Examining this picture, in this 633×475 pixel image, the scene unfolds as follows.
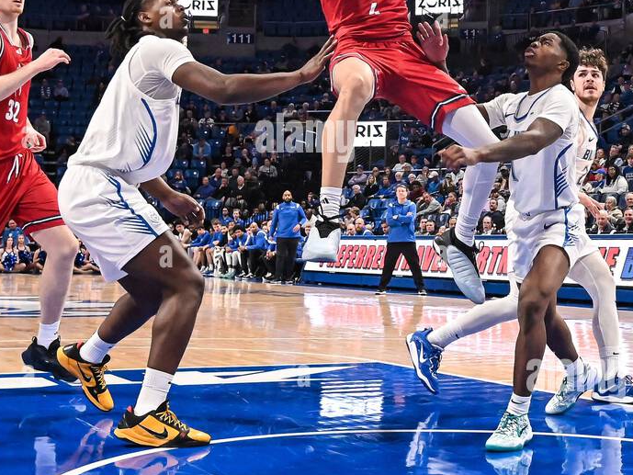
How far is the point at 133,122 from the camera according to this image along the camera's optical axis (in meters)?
4.26

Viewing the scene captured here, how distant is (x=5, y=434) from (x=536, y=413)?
257 centimetres

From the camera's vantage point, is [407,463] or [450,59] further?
[450,59]

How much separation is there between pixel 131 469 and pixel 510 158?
6.52 feet

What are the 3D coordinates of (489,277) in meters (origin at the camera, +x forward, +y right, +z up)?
(15.22, 2.63, -0.61)

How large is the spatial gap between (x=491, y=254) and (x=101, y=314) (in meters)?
6.83

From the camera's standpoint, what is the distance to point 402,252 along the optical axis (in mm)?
15986

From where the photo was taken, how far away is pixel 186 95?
32.0m

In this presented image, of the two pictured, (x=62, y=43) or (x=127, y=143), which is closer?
(x=127, y=143)

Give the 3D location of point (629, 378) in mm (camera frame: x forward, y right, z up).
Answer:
(5360, 1670, -746)

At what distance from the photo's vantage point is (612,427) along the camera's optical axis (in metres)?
4.65

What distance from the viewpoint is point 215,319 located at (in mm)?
10758

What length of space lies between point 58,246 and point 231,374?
1.47 meters

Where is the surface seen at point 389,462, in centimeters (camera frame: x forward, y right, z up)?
(385, 28, -86)

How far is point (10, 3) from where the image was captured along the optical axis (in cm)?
536

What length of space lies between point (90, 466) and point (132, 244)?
3.14 ft

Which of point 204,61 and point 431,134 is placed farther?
point 204,61

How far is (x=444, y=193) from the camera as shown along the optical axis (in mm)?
18871

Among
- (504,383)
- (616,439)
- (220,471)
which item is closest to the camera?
(220,471)

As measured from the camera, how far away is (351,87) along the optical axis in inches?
199

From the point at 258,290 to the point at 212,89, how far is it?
13.4 meters

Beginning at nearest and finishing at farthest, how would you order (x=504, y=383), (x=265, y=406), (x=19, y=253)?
(x=265, y=406), (x=504, y=383), (x=19, y=253)

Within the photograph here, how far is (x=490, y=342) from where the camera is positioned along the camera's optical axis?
8740 millimetres
